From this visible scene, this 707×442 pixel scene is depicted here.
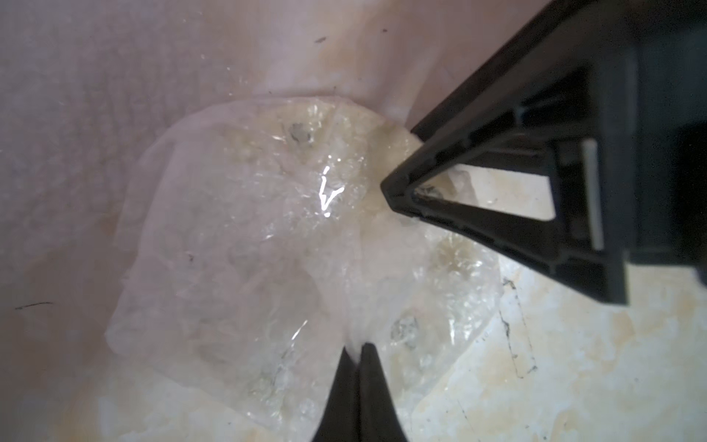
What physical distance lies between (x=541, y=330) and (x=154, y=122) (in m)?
0.24

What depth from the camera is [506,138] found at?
66 millimetres

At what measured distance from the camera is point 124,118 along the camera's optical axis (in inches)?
5.28

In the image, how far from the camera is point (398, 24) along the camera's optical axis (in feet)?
0.42

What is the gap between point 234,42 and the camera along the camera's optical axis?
0.13 metres

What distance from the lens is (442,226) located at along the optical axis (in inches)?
4.10

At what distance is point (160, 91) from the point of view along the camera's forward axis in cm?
13.3

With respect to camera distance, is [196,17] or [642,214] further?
[196,17]

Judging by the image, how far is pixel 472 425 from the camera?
0.15 metres

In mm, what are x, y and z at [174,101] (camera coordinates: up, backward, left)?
(59, -133, 98)

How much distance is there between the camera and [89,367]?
0.15m

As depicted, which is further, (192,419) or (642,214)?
(192,419)

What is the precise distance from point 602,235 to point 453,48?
0.369ft

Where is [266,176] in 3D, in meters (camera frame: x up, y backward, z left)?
(0.020, -0.126, 0.046)

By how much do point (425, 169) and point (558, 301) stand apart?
119 mm

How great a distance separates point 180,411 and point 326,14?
0.23m

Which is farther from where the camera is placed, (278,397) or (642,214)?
(278,397)

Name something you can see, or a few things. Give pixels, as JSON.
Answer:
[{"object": "bubble wrap", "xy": [236, 245]}]
